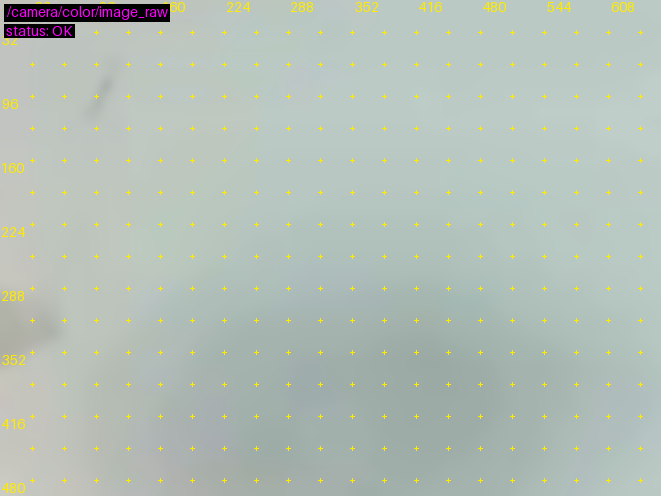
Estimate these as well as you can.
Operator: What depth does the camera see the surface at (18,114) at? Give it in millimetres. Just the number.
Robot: 595
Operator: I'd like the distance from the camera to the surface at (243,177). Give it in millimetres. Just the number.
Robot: 581
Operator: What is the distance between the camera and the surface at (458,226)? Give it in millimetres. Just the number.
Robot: 570
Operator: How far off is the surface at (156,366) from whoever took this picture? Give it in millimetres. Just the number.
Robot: 515
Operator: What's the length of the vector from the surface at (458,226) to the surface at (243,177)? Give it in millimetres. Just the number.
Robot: 87
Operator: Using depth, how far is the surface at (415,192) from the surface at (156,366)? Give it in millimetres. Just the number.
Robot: 130
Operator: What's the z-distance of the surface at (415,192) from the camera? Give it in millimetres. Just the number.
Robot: 581
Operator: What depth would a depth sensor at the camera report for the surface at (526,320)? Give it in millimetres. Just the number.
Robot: 540
